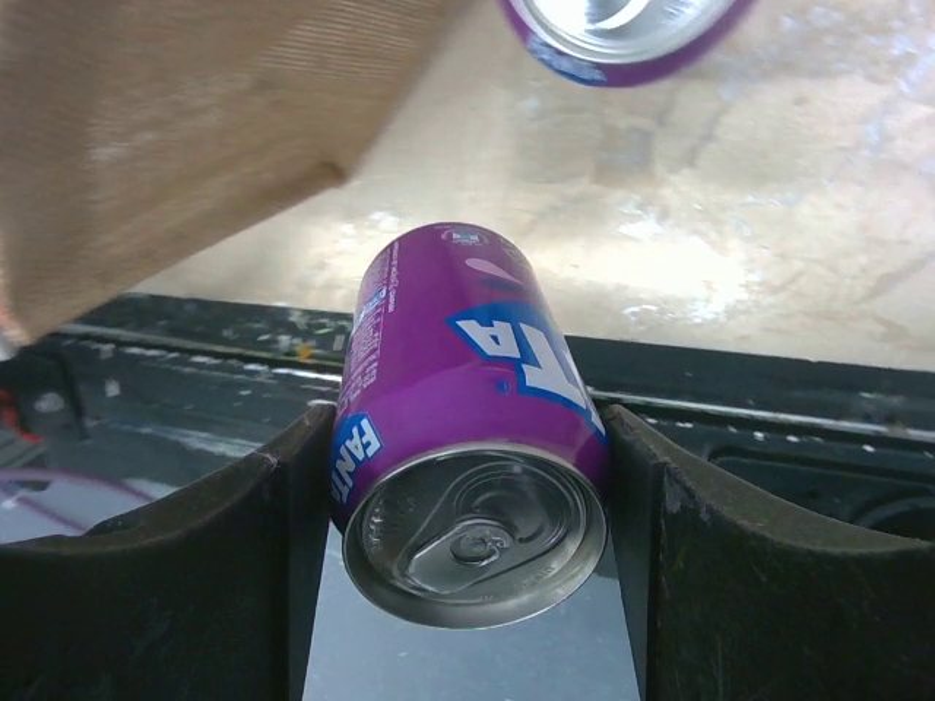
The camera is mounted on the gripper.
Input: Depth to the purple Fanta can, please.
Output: about 10.6 cm
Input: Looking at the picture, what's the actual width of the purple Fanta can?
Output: about 5.8 cm
